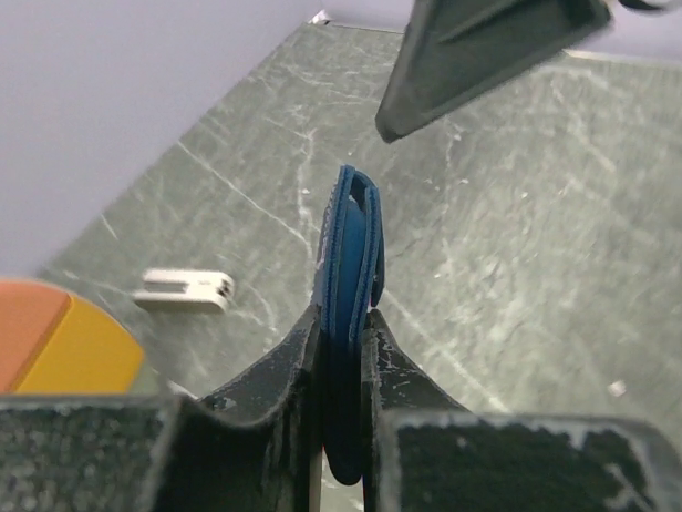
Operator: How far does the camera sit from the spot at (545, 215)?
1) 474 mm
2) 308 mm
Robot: 1)
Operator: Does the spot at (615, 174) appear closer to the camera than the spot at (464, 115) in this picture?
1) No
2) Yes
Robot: 2)
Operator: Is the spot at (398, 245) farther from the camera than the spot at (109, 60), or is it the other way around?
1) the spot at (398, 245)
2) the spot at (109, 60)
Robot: 2)
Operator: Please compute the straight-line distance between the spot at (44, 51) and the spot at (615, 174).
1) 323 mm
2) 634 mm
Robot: 2)
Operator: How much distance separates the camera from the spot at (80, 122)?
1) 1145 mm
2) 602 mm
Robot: 2)
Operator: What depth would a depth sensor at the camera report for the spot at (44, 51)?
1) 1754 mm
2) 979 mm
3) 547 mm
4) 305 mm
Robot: 3)
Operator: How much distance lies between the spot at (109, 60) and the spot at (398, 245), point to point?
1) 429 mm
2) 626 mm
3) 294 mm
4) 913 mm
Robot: 1)
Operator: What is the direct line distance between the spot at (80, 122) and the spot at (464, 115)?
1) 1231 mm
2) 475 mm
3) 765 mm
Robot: 2)
